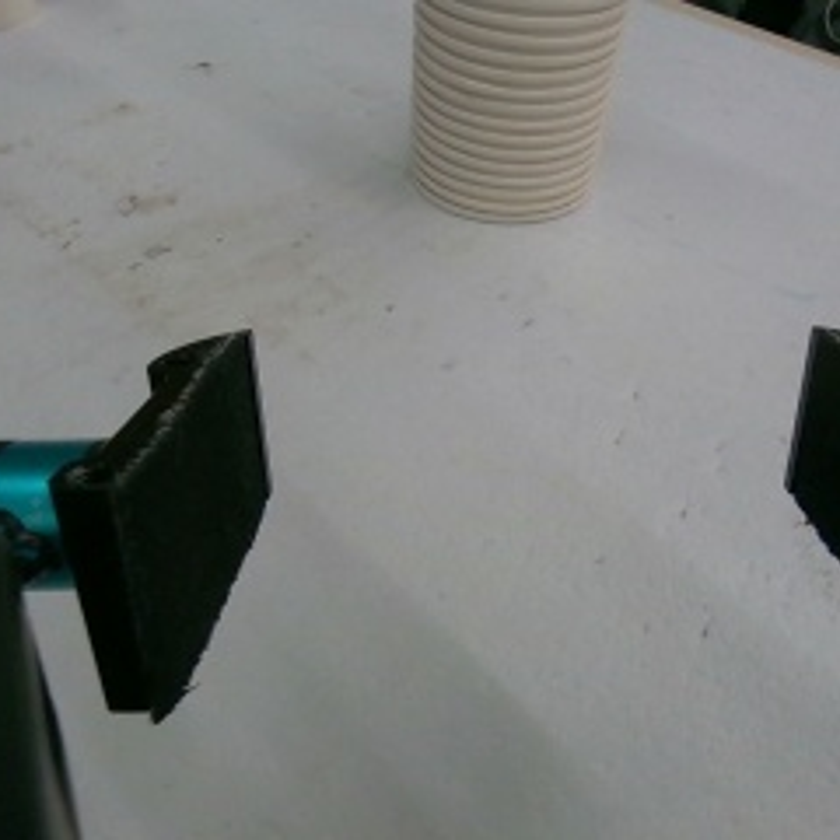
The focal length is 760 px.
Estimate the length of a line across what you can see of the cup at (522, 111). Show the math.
True span: about 6.6 cm
Opposite edges: (414, 111), (603, 111)
Span in the image = 603 - 414 = 189 px
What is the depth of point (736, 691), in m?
0.166
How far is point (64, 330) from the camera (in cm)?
22.7
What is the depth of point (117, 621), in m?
0.072
